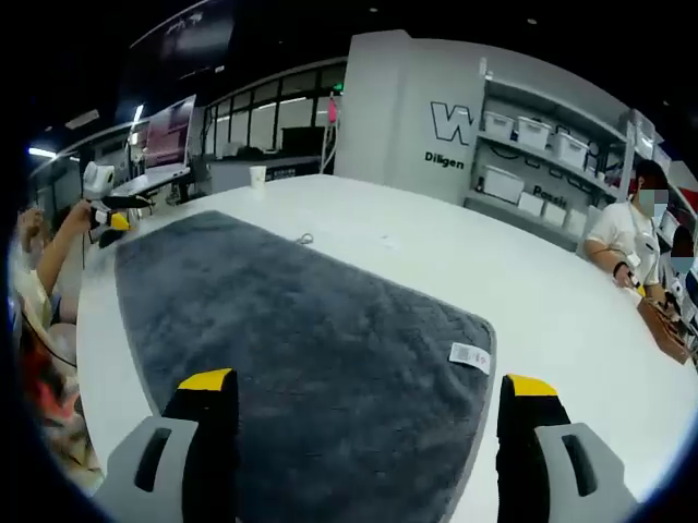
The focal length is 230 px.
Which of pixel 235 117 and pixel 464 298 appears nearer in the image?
pixel 464 298

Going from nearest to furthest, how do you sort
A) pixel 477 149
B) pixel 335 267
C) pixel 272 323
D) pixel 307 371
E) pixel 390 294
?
1. pixel 307 371
2. pixel 272 323
3. pixel 390 294
4. pixel 335 267
5. pixel 477 149

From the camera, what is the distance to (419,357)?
21.5 centimetres

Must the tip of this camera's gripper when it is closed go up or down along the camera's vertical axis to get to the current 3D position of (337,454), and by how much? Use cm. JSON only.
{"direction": "down", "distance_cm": 7.7}

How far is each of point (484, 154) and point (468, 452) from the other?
259.0cm

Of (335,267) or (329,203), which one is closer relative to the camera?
(335,267)

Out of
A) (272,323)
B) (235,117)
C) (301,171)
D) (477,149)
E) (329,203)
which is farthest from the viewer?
(235,117)

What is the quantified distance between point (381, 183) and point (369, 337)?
261.9 centimetres

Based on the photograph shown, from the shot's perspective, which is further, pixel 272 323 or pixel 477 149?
pixel 477 149

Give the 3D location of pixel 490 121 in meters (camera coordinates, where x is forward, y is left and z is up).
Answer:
(1.467, -1.128, 1.316)

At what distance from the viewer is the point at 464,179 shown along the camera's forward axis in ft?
7.167

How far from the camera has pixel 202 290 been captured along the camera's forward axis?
25.9cm

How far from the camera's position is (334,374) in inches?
7.54

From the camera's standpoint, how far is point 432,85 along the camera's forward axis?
1856 mm

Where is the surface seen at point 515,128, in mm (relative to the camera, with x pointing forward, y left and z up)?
(1378, -1339, 1250)

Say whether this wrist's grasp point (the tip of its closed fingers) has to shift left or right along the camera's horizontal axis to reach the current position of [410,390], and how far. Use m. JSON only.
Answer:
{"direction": "right", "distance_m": 0.033}

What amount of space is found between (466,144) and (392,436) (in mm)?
2631

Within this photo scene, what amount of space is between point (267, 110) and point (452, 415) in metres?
5.205

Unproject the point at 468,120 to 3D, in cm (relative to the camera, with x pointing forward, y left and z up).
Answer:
(188.1, -114.5, 161.8)

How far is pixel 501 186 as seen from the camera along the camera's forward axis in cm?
173.8

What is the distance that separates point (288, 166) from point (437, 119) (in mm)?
1745

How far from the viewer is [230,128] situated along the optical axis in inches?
169.71

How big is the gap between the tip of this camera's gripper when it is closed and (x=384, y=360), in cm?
8.9

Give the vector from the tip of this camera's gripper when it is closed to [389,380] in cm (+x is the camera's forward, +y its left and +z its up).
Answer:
(6.3, -1.5, -4.3)

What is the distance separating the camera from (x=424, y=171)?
237.3 cm

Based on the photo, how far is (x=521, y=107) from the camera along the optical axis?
145.8 centimetres

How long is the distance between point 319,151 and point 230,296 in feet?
9.776
